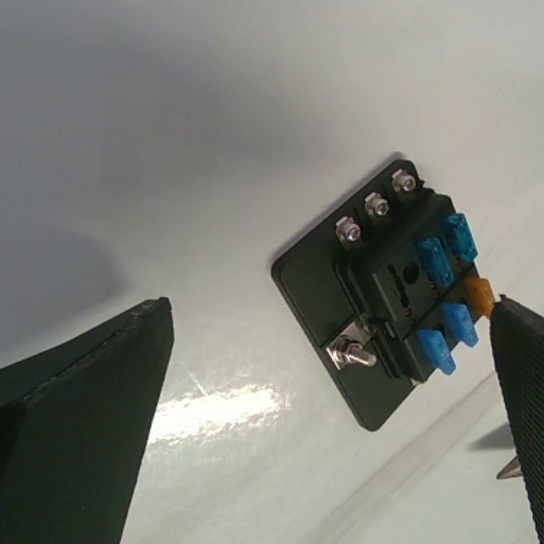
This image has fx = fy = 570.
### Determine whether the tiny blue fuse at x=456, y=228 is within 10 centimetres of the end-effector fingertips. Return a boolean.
true

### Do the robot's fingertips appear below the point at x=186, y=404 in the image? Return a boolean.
false

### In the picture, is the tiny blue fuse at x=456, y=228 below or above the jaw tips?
above

